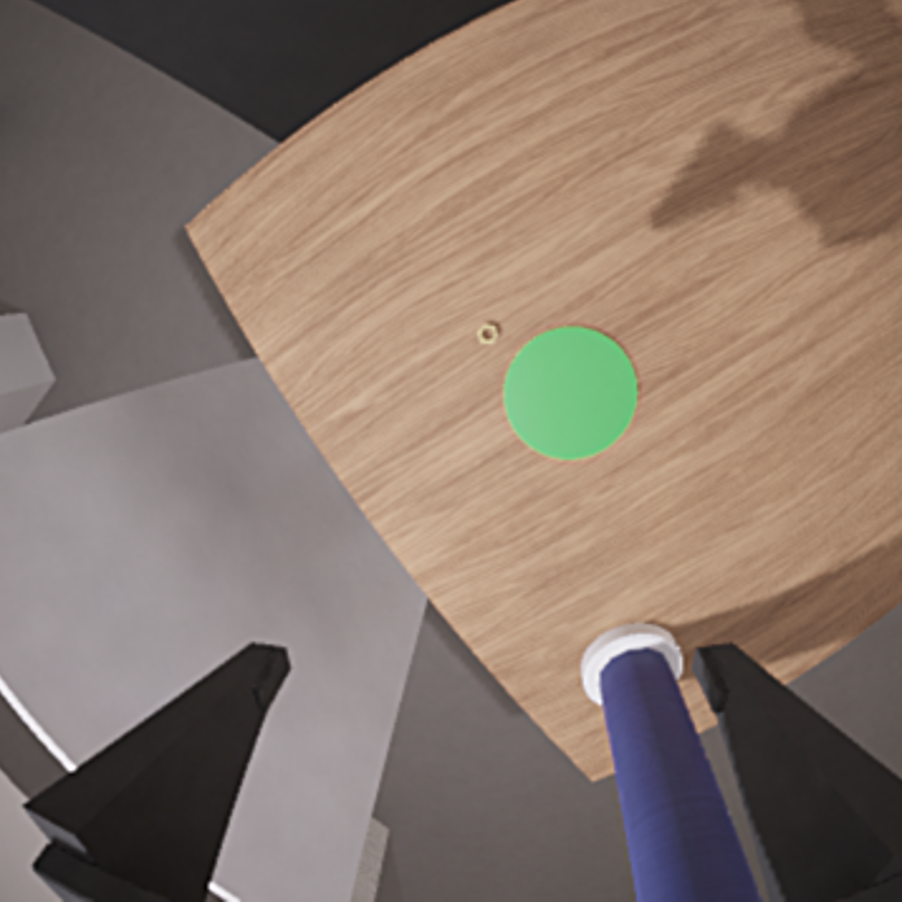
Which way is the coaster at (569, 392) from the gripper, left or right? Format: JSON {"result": "right"}
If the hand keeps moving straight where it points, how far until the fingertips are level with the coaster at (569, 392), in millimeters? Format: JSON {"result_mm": 280}
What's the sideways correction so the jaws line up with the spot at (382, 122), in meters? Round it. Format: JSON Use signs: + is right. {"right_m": -0.09}
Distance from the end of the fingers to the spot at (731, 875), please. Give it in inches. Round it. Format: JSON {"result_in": 9}
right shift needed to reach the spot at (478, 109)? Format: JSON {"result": false}
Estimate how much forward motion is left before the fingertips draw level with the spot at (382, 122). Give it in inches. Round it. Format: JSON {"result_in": 11}
